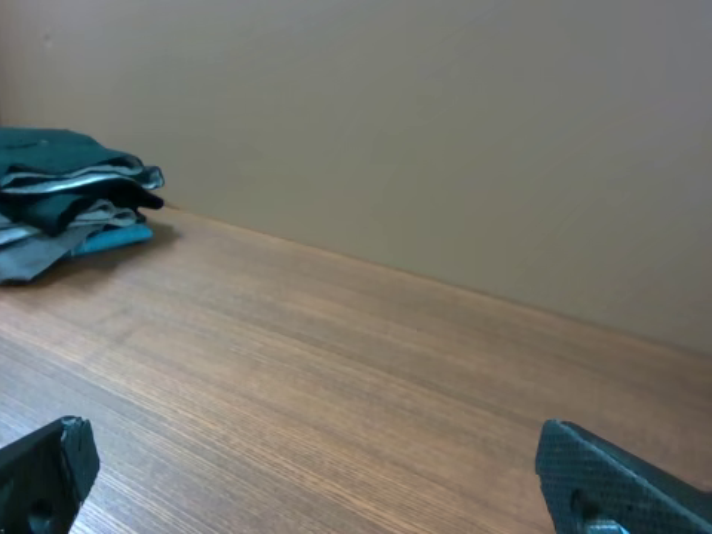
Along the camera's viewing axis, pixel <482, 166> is 573 mm out.
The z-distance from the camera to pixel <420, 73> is 562 mm.
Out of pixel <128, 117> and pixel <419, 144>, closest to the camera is pixel <419, 144>.
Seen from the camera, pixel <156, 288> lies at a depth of 529 mm.
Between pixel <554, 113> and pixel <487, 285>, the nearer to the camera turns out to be pixel <554, 113>.
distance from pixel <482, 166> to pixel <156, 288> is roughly 401 mm
